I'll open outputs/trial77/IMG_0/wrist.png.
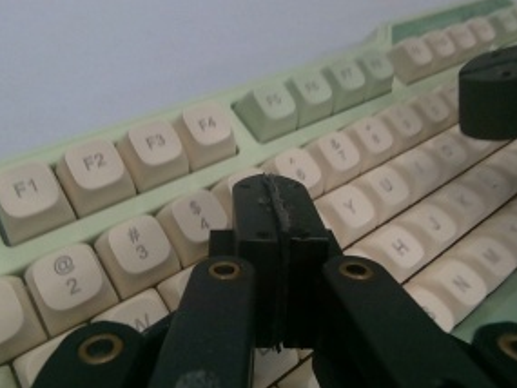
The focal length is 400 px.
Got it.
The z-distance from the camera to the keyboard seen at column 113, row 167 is 4 in.
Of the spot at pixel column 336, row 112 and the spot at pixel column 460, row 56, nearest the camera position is the spot at pixel column 336, row 112.
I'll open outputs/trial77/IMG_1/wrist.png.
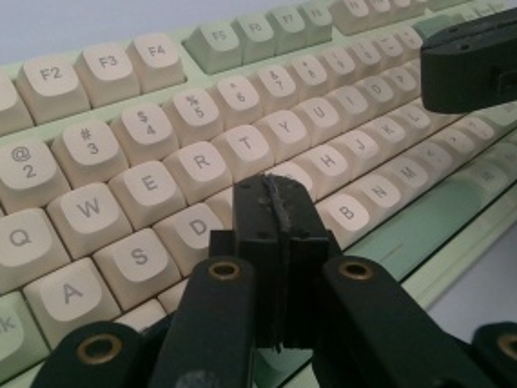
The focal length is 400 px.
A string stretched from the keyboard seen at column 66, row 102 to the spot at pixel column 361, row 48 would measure 5 in.
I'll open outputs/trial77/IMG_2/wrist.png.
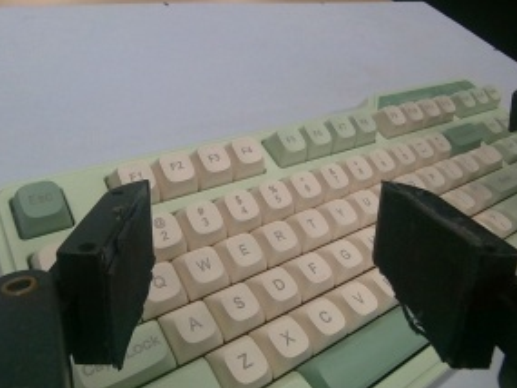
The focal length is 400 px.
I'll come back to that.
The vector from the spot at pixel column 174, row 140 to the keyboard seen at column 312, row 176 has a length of 4 in.
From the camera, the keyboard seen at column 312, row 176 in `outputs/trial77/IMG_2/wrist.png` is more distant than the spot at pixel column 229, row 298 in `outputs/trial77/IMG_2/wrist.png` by 2 in.
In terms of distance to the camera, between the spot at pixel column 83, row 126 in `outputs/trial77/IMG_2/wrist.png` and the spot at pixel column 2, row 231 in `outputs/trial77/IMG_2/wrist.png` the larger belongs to the spot at pixel column 83, row 126 in `outputs/trial77/IMG_2/wrist.png`.
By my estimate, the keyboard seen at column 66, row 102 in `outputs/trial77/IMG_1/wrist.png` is 5 in from the camera.
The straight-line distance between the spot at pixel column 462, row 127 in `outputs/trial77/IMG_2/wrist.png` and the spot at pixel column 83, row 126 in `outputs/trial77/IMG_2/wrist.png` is 10 in.
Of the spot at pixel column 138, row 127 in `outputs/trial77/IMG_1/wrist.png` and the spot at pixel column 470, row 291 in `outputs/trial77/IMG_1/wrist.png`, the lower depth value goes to the spot at pixel column 138, row 127 in `outputs/trial77/IMG_1/wrist.png`.
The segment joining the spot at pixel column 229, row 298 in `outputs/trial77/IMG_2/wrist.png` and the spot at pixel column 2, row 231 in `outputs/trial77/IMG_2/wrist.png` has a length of 3 in.
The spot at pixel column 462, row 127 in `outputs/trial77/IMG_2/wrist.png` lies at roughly 11 in from the camera.
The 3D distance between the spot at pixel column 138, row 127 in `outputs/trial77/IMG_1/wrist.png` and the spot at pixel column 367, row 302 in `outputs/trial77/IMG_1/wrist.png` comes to 3 in.
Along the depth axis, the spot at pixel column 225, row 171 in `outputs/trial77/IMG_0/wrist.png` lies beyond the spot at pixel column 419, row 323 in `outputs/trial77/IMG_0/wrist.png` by 3 in.
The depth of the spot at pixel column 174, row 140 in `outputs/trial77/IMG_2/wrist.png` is 9 in.
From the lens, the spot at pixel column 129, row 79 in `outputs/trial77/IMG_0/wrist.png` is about 7 in away.
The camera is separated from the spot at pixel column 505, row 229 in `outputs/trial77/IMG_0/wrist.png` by 6 in.
